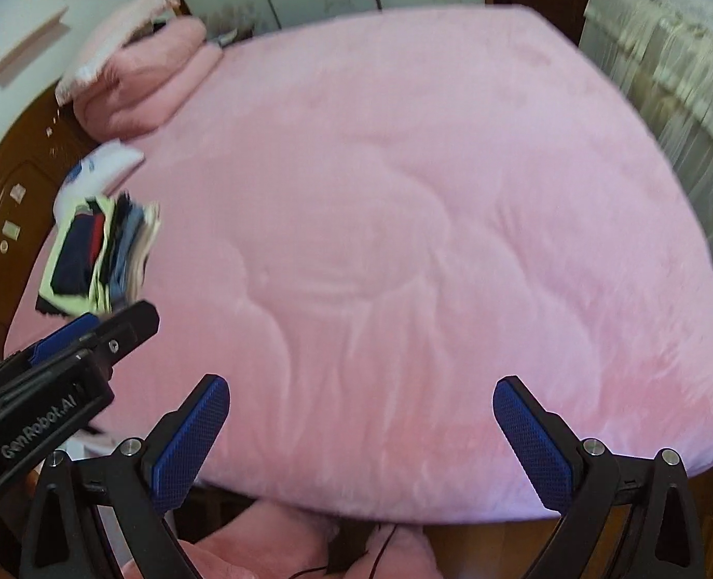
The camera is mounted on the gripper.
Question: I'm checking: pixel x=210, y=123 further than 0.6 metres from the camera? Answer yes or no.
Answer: yes

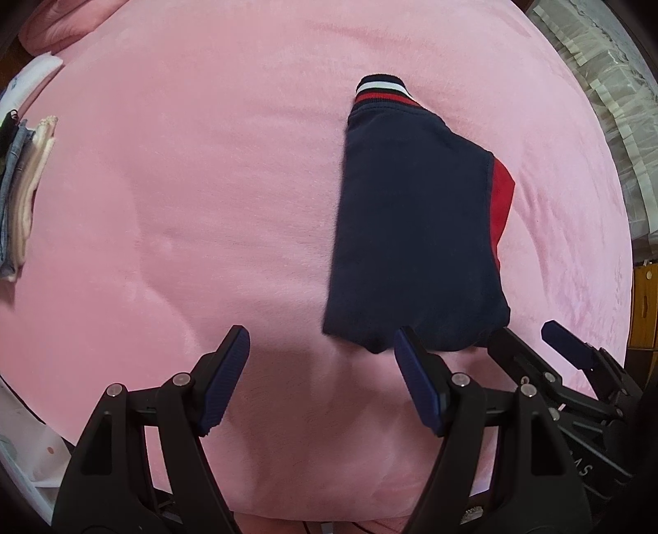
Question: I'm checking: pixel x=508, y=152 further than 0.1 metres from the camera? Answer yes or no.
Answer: yes

